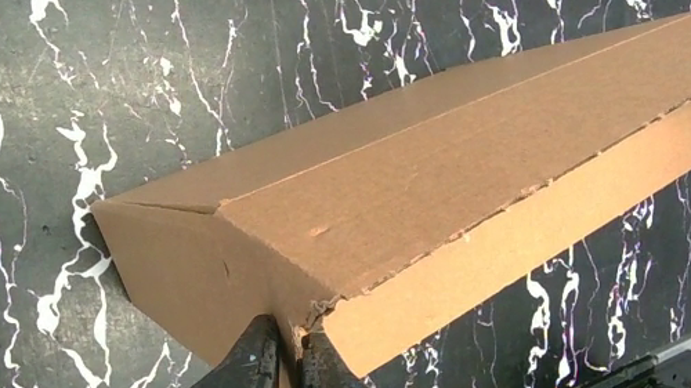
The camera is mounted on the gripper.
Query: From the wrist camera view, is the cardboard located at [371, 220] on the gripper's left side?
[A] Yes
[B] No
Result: [B]
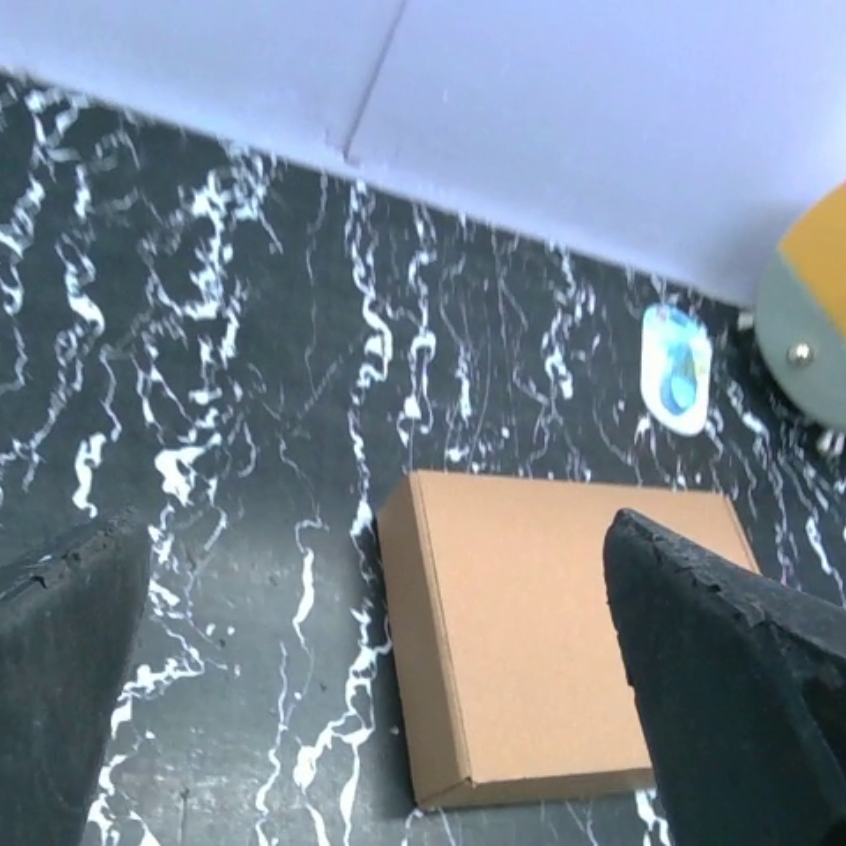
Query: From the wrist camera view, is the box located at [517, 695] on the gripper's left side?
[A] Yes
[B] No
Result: [B]
